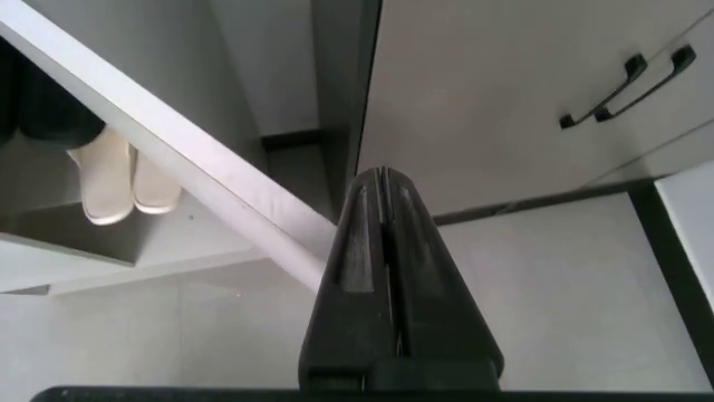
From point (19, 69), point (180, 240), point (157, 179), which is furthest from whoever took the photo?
point (180, 240)

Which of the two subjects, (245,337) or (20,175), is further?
(245,337)

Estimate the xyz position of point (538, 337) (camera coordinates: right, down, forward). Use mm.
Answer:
(489, 363, 957)

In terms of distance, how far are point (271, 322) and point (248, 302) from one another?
7.8 centimetres

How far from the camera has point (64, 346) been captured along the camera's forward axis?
86.7 cm

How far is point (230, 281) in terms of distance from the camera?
90.9 cm

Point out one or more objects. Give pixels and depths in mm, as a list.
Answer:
- white slippers [112,183]: 572 mm

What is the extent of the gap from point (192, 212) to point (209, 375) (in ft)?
1.296

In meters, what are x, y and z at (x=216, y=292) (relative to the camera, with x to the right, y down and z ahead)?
(-0.338, 0.227, 0.906)

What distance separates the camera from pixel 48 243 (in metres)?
0.573

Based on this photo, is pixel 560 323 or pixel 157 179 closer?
pixel 157 179

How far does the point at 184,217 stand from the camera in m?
0.814

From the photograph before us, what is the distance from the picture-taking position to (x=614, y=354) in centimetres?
97.0

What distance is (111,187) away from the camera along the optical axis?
0.573 m

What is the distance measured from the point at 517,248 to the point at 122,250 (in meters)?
0.986

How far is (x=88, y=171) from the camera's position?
57.3 centimetres

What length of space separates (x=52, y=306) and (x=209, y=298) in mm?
374

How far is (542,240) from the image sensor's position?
3.363 feet
